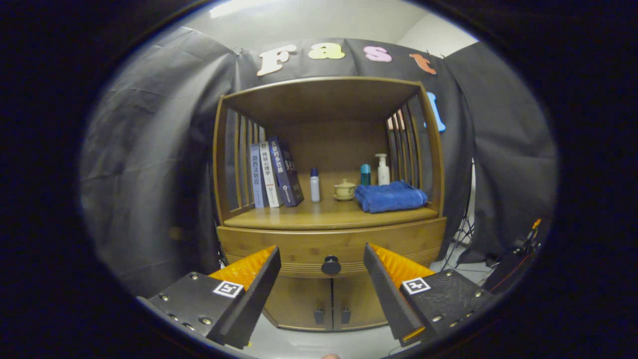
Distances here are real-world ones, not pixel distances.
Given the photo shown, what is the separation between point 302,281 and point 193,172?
69.0 cm

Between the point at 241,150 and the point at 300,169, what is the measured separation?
0.896 ft

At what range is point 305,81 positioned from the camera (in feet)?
1.058

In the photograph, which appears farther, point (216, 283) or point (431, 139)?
point (431, 139)

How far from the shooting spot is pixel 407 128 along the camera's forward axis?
452 millimetres

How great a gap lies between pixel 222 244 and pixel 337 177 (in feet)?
1.684

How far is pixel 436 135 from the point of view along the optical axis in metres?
0.305

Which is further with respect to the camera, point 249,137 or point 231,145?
point 231,145

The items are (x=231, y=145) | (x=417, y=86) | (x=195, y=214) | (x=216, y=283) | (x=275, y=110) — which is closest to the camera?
(x=216, y=283)

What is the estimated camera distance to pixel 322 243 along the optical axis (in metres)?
0.319

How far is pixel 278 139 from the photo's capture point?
53.4 centimetres

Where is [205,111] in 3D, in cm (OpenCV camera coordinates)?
(-59.9, -43.7, 58.5)

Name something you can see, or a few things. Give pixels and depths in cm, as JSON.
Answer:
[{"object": "round dark knob", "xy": [330, 265], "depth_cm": 29.4}, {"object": "lidded cup", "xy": [345, 190], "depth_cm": 56.6}, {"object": "folded blue towel", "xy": [392, 196], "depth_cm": 38.1}, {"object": "pump bottle", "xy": [383, 170], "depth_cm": 58.1}, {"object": "countertop", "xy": [309, 217], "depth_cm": 39.7}, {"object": "small bottle", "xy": [315, 184], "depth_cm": 58.9}]

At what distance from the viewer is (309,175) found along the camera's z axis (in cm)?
68.0

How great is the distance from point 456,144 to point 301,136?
0.885 m

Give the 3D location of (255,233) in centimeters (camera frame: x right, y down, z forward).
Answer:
(-14.8, 12.0, 32.6)

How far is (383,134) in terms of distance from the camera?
0.658 metres

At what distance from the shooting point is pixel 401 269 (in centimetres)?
9.1
